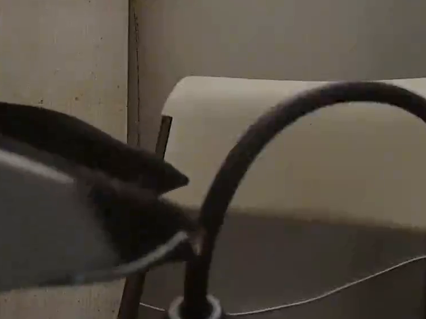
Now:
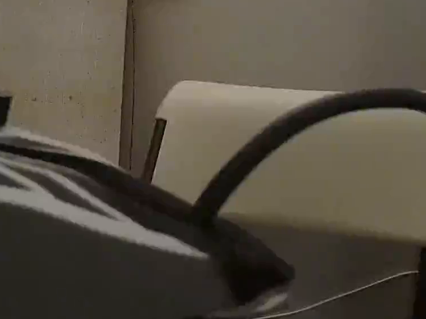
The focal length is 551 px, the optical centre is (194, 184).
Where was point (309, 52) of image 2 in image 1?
[314, 40]
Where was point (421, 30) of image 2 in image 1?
out of view
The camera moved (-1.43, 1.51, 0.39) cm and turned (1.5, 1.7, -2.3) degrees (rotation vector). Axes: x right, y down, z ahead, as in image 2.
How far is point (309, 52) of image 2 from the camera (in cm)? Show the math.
In image 1: (314, 40)
Lens distortion: small
Without the rotation = (314, 40) rotated by (-1.5, -1.7, 2.3) degrees = (302, 61)
Shift in y = 61 - 52 = 9 px, too small to triangulate
Depth by eye ≈ 103.5 cm
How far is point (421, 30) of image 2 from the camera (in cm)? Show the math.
In image 1: out of view, so can't triangulate
Depth by eye ≈ 104.1 cm
